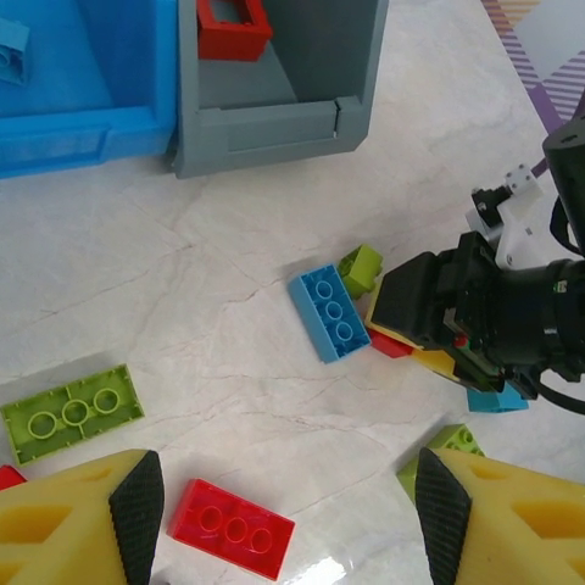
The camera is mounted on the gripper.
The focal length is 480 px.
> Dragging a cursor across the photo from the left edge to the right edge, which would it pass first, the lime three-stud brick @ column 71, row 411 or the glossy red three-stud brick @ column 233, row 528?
The lime three-stud brick
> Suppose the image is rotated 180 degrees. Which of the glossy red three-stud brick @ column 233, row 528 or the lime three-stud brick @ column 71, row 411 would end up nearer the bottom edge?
The lime three-stud brick
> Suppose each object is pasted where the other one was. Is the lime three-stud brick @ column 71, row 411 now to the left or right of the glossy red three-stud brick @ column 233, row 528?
Right
